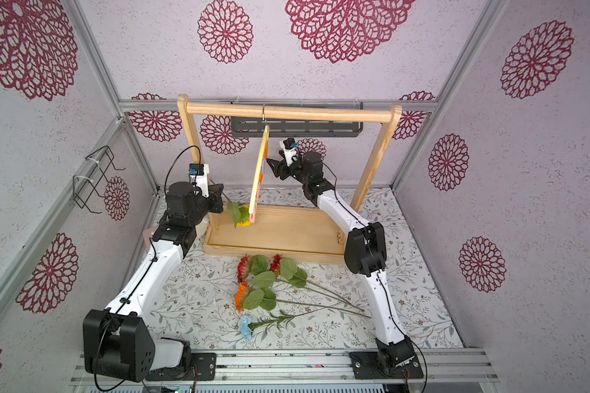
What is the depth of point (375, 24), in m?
0.773
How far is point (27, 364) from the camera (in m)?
0.605
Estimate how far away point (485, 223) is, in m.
0.781
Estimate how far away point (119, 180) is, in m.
0.994
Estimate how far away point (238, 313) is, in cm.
85.9
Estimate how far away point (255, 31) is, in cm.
78.3
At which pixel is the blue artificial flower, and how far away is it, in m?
(245, 326), 0.787 m
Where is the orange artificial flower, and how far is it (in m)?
(246, 298), 0.819 m
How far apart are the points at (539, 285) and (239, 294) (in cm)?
79.3
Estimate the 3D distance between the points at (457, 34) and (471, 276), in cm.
76.9
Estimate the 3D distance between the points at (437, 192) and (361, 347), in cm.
65.6
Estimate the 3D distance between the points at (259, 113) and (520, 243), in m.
0.765
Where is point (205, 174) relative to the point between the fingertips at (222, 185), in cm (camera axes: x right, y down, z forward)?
-2.8, -2.1, -10.6
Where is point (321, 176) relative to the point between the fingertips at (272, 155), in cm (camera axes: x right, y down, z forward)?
15.4, 9.8, -13.6
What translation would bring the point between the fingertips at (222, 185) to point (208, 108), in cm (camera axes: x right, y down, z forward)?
-0.8, -17.9, -16.2
